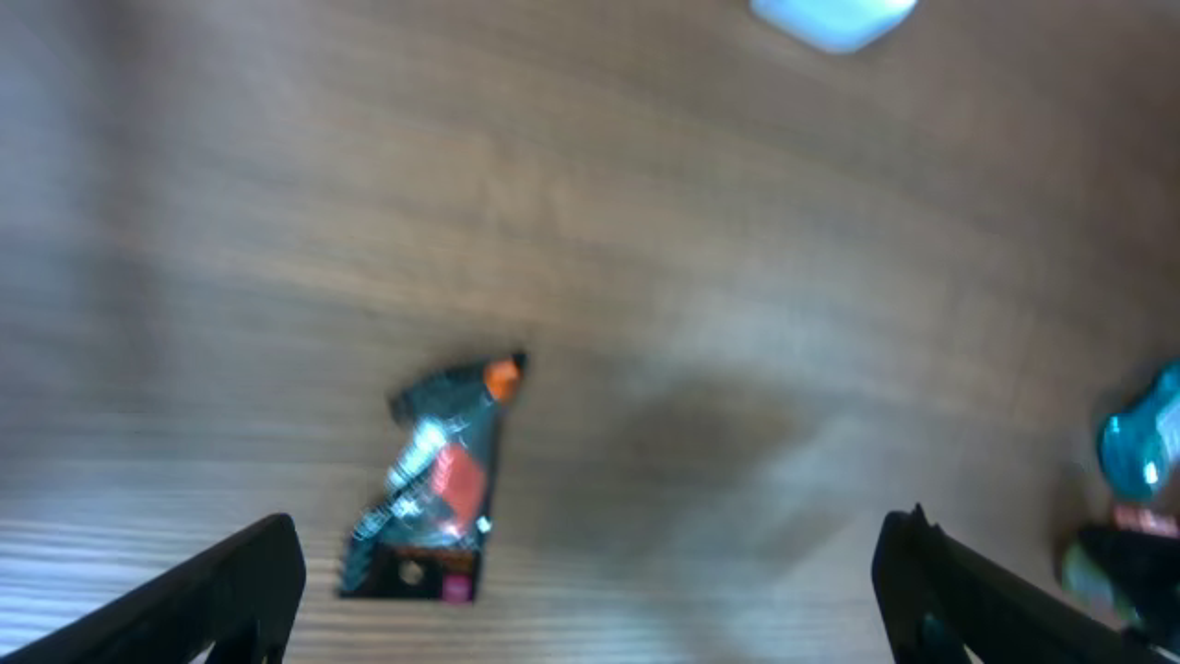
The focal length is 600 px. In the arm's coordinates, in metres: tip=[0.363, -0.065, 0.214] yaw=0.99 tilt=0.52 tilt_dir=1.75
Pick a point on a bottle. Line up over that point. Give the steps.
Bottle: at (837, 26)
Going straight down, the gripper lands at: (413, 348)
Error right in the image ≈ 0.259 m
Error up in the image ≈ 0.199 m
Image right, in the arm's axes = (cos(yaw), sin(yaw)) = (cos(0.99), sin(0.99)) = (0.549, 0.836)
Image up, in the arm's axes = (-sin(yaw), cos(yaw)) = (-0.836, 0.549)
Move = error right · image right + error up · image up = 0.259 · (0.549, 0.836) + 0.199 · (-0.836, 0.549) = (-0.024, 0.326) m
Goal = tip + move = (0.363, -0.065) + (-0.024, 0.326) = (0.339, 0.261) m
Distance to move = √((-0.024)² + 0.326²) = 0.327 m
Lined up already (within 0.02 m)? 0.327 ≥ 0.02, so no
